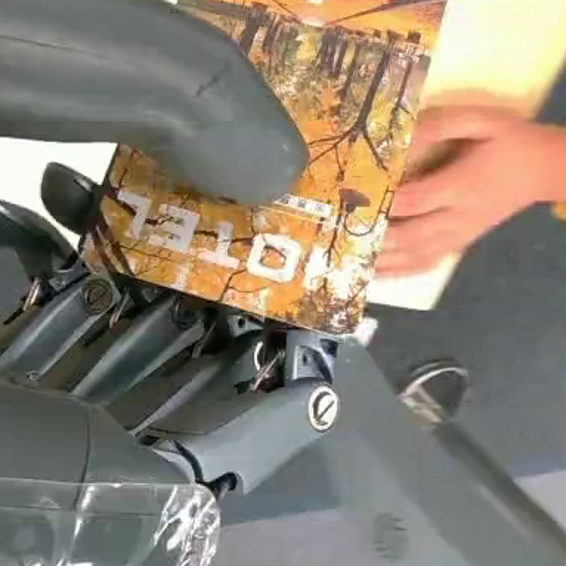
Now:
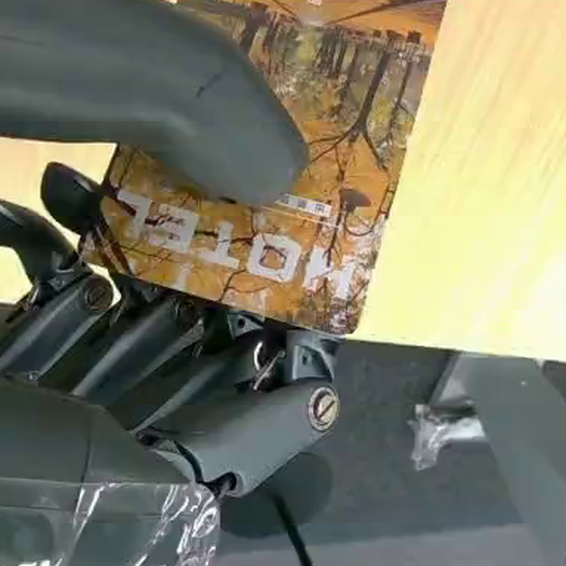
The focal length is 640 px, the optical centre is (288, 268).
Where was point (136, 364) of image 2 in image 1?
moved
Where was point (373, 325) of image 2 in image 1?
out of view
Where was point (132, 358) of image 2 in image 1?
moved
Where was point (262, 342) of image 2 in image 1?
moved
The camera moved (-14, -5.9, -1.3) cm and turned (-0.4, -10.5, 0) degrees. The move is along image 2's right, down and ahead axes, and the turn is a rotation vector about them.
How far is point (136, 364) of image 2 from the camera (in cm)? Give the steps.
Same point in image 1: it moved, so can't triangulate
Estimated depth ~ 12.8 cm
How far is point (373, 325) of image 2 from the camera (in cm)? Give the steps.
Same point in image 1: out of view, so can't triangulate
Estimated depth ~ 34.0 cm
